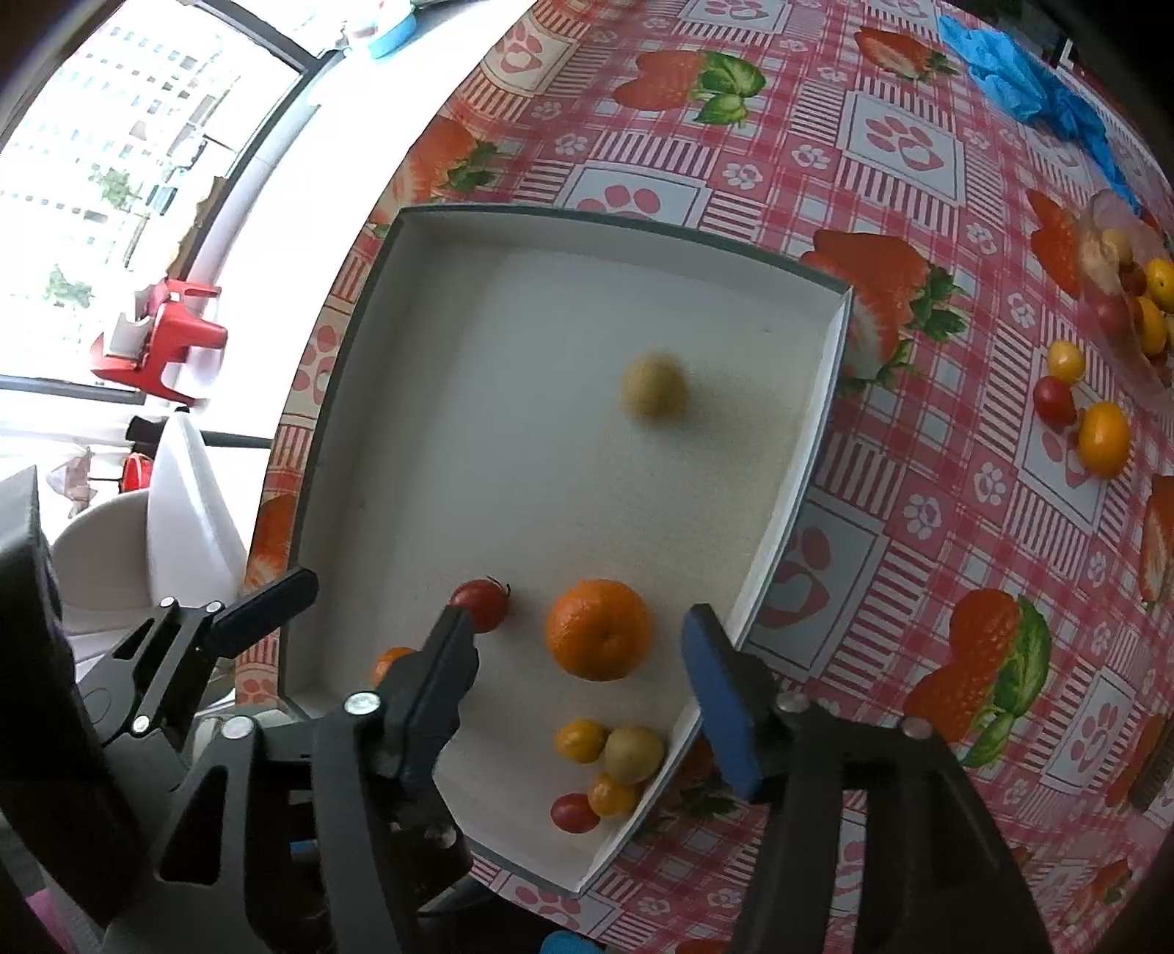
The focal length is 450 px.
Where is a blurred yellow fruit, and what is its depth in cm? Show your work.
Location: (654, 385)
Endpoints: (622, 386), (687, 386)
Apparent span = 687 − 622 = 65 px
Physical span ≈ 2.7 cm
Depth = focal length × physical span ÷ apparent span = 450 × 2.7 ÷ 65 = 18.7 cm
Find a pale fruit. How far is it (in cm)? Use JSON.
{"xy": [635, 752], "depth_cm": 16.8}
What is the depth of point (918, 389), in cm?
15.1
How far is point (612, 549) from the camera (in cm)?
19.3
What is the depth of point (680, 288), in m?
0.182
